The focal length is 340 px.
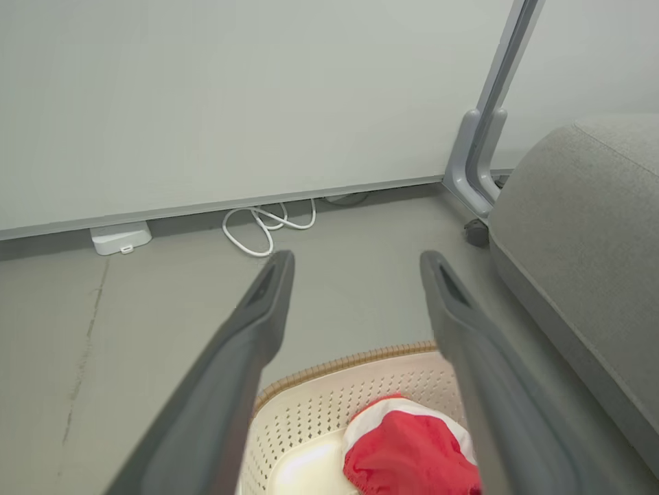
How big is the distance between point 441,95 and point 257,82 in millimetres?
354

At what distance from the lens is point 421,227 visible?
76.4cm

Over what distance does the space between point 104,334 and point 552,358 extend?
28.43 inches

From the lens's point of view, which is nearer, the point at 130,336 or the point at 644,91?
the point at 130,336

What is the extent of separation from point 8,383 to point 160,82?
462mm

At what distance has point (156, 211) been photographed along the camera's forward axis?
639 millimetres

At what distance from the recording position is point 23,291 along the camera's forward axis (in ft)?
1.938

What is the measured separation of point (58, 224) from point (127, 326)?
0.221 meters

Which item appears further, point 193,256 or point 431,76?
point 193,256

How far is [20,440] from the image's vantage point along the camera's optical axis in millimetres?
435

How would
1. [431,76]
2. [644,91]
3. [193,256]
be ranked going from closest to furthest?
[431,76]
[193,256]
[644,91]

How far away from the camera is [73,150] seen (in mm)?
528

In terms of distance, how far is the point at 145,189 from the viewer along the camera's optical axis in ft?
1.983

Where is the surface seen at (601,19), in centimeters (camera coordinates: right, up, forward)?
(56.0, 47.2, 59.8)

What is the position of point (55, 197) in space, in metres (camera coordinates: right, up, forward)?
(-0.435, 0.080, 0.570)

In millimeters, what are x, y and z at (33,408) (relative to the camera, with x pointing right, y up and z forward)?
(-381, -208, 462)

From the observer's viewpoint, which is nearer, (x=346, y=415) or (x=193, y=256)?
(x=346, y=415)

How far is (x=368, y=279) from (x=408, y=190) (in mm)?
333

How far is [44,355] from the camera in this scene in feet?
1.688

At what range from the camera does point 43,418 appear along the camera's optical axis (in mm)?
454

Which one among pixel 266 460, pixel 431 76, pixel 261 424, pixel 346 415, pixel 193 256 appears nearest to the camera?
pixel 261 424

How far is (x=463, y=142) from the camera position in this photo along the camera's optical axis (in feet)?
2.407

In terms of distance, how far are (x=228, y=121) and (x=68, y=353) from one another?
1.377ft
